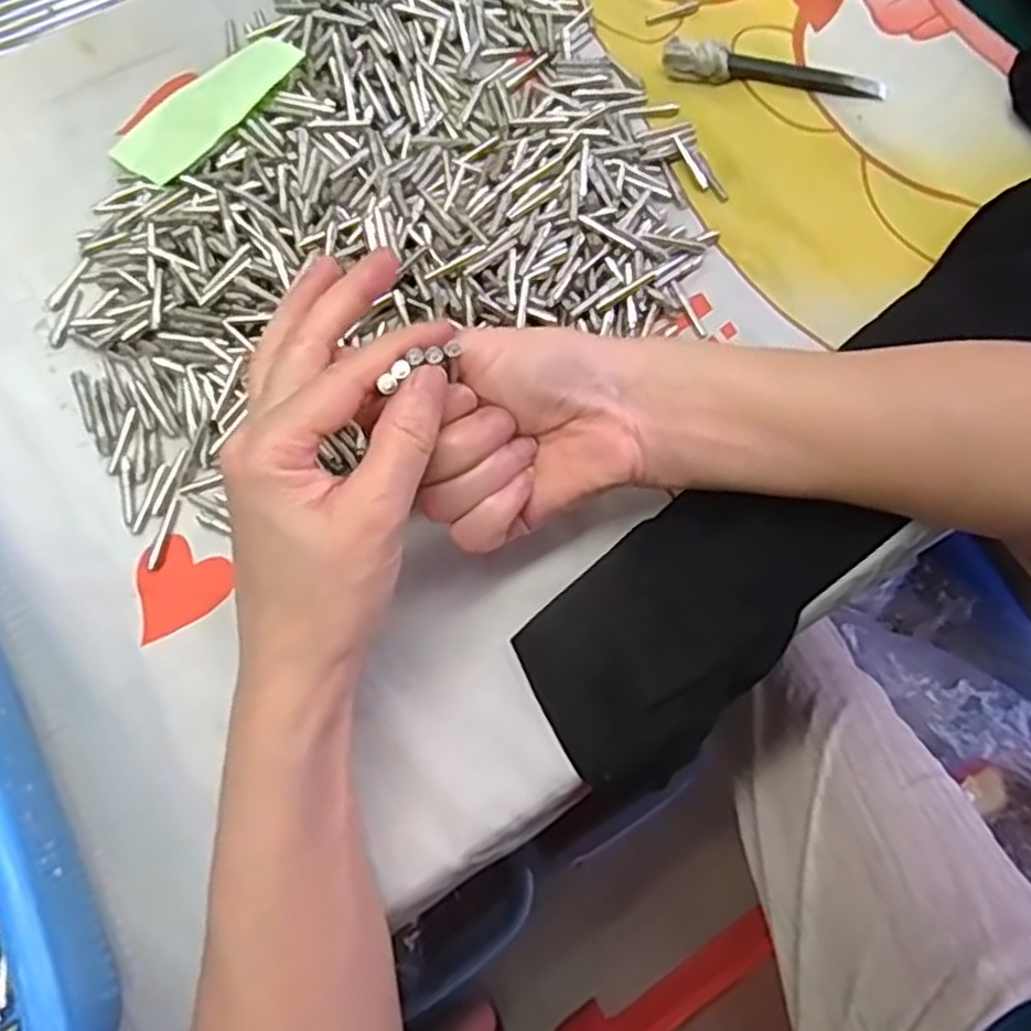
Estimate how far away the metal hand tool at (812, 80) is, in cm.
39.8
